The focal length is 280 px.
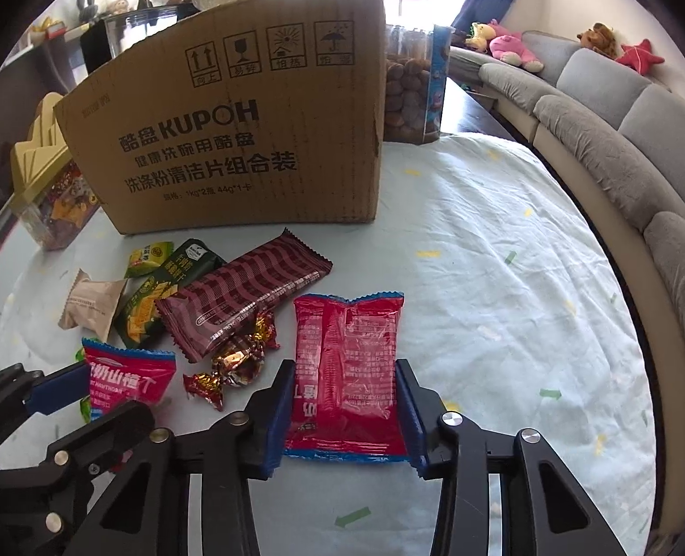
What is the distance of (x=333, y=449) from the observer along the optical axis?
0.306ft

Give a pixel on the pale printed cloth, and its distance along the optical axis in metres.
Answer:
[497, 297], 0.147 metres

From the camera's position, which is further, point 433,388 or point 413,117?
point 413,117

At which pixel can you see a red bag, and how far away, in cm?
[347,364], 10.6 cm

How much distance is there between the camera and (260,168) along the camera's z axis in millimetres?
150

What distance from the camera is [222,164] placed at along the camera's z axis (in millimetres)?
146

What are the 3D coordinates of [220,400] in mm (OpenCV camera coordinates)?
(-58, 57, 111)

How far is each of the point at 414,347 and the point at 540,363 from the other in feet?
0.251

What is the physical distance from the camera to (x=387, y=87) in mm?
221

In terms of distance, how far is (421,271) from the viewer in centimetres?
16.2

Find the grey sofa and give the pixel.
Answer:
(609, 132)

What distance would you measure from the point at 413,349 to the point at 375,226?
0.090m

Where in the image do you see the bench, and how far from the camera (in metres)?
(475, 262), 0.164 metres

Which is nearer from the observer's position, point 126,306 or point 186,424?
point 186,424

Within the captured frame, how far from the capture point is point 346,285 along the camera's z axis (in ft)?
0.515

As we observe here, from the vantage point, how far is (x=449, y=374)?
122mm

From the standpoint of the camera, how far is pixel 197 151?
0.136m

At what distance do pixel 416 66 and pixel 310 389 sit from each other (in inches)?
10.96

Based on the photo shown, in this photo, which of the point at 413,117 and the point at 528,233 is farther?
the point at 413,117

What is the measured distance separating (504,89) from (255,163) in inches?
58.69

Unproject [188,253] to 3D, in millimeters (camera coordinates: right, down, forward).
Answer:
(-101, -17, 160)
